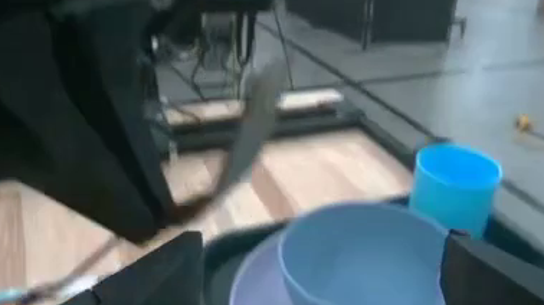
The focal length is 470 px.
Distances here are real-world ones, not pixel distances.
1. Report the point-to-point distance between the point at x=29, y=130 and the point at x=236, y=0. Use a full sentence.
A straight line from the point at x=29, y=130 to the point at x=236, y=0 would be 110.9 centimeters long.
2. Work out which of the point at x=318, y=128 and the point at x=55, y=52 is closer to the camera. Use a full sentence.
Checking the point at x=318, y=128 against the point at x=55, y=52, the one with less depth is the point at x=55, y=52.
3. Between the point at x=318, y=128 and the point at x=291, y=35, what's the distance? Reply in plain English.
Straight-line distance, the point at x=318, y=128 to the point at x=291, y=35: 414.3 centimeters.
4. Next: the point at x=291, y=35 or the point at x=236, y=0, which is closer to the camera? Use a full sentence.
Between the point at x=291, y=35 and the point at x=236, y=0, the lens is nearest to the point at x=236, y=0.
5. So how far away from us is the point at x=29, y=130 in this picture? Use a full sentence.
The image puts the point at x=29, y=130 at a depth of 14.5 centimeters.
